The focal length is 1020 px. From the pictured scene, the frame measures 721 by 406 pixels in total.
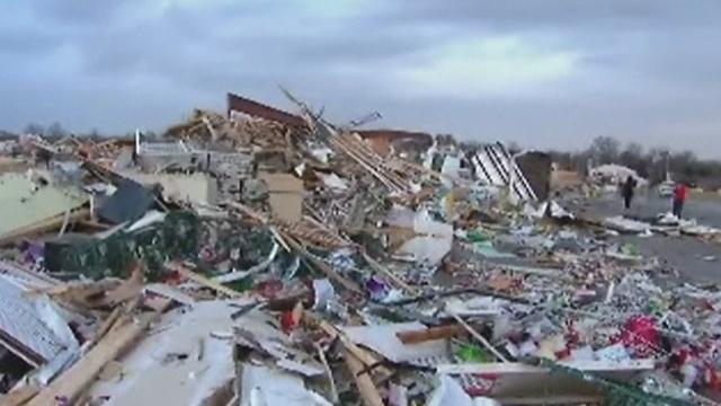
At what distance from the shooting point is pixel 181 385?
5.51m

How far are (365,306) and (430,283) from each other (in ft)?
9.84

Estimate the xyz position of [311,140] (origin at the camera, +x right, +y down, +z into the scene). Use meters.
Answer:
(-0.84, -1.07, 17.48)

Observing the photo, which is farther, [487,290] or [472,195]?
[472,195]

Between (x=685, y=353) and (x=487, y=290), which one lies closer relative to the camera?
(x=685, y=353)

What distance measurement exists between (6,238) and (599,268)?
761 cm

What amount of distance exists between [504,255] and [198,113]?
617 centimetres

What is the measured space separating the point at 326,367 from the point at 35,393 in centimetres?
170

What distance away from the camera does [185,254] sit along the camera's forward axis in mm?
10102

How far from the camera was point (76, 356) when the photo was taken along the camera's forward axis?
5934 mm

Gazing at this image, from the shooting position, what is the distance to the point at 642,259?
623 inches

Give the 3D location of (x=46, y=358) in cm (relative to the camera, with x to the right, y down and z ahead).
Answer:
(-182, 90, 590)

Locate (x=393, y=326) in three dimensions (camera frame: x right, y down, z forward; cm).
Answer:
(24, 89, 732)

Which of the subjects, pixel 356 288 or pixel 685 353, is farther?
pixel 356 288

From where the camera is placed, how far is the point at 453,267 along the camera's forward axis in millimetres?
12930

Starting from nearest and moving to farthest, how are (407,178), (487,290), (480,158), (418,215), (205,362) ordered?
(205,362) < (487,290) < (418,215) < (407,178) < (480,158)

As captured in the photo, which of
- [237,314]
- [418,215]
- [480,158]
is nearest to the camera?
[237,314]

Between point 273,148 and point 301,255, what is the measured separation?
5.80 m

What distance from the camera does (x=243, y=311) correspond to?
7211mm

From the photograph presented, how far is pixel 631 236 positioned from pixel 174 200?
468 inches

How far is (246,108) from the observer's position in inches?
728

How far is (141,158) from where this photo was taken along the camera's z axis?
13844 millimetres

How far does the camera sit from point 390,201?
50.8 ft
